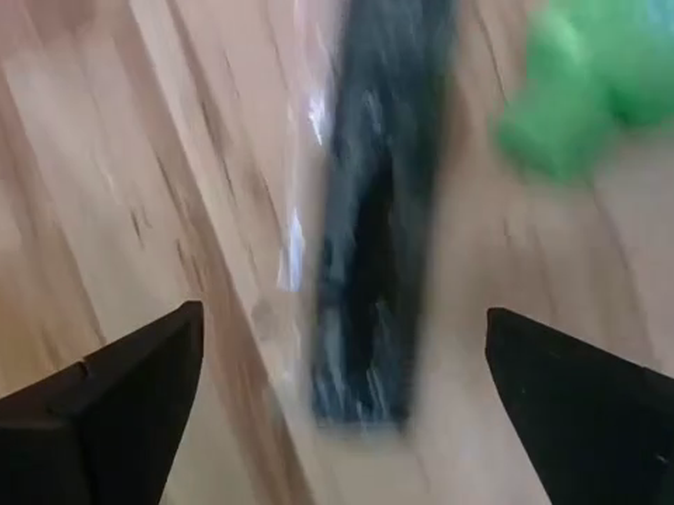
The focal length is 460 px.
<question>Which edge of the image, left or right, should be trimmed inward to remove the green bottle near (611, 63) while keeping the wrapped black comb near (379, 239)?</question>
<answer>right</answer>
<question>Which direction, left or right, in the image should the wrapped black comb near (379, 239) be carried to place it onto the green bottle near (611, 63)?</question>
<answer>right</answer>
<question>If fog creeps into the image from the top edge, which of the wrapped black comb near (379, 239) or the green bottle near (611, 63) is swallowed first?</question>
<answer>the green bottle</answer>
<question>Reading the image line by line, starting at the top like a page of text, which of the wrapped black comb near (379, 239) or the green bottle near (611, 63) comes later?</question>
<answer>the wrapped black comb</answer>
